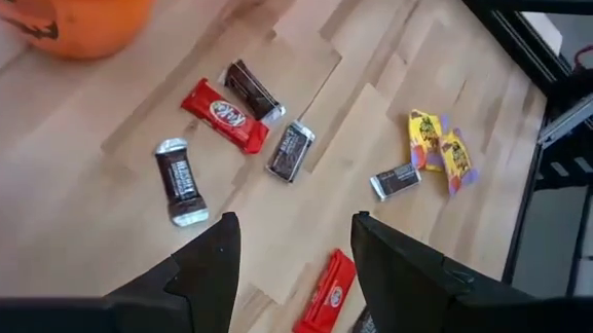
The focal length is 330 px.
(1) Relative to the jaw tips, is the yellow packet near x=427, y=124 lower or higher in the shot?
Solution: higher
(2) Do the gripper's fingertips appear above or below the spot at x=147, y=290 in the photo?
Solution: above
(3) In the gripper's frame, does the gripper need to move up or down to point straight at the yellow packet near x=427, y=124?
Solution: down
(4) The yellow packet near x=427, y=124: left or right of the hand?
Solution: right
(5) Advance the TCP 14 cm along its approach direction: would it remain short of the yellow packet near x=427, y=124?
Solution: yes
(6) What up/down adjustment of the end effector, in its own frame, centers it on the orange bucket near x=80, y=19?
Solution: 7.3 cm up
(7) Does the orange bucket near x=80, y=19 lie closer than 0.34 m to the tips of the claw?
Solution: yes
